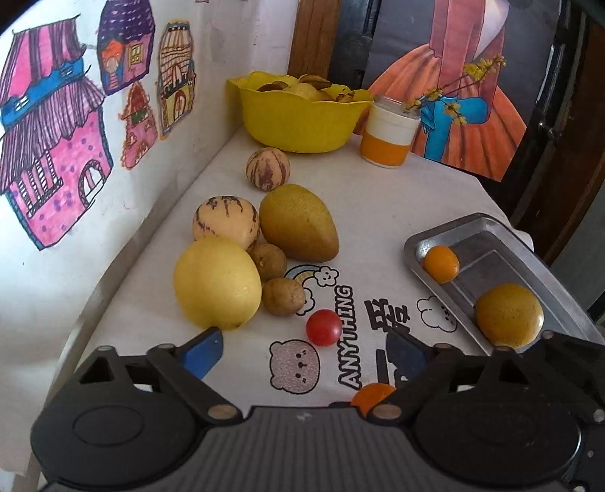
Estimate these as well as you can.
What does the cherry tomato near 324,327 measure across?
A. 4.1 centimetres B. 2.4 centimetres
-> B
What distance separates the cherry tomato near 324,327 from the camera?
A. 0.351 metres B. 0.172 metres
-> B
